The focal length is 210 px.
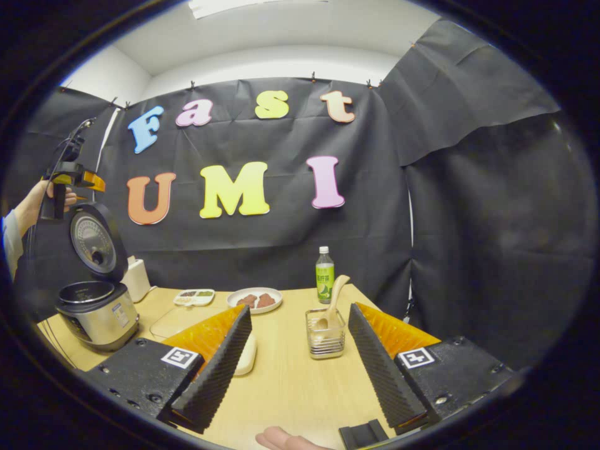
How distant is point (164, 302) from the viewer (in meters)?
0.585

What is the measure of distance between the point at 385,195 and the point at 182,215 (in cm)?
106.6

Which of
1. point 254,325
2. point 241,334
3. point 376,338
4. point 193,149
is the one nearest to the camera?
point 376,338

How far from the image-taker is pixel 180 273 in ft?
2.855

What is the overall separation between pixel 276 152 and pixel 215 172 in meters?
0.349

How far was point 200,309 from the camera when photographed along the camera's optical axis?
0.571 metres

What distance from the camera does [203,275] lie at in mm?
904

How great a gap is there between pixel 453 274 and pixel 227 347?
962 mm

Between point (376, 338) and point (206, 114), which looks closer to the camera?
point (376, 338)

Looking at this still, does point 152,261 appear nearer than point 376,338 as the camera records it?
No

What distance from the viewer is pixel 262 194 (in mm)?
977

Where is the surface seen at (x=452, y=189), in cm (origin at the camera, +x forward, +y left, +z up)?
(66.6, -65.8, 17.9)

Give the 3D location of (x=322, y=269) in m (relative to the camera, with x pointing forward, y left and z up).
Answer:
(0.641, -0.074, -0.165)

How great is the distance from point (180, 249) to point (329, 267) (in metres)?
0.745

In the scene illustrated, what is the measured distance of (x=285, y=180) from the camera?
988 millimetres

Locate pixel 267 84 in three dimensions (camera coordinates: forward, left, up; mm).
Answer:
(1000, 210, 1069)

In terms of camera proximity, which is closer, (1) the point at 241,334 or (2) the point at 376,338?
(2) the point at 376,338

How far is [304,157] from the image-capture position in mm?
1003

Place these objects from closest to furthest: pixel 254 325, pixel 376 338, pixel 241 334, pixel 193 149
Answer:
1. pixel 376 338
2. pixel 241 334
3. pixel 254 325
4. pixel 193 149

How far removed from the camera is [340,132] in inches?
39.88

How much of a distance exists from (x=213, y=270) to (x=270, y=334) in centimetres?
59.7

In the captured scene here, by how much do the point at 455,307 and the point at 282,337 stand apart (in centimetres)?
80.1

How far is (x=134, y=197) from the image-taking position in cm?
80.7
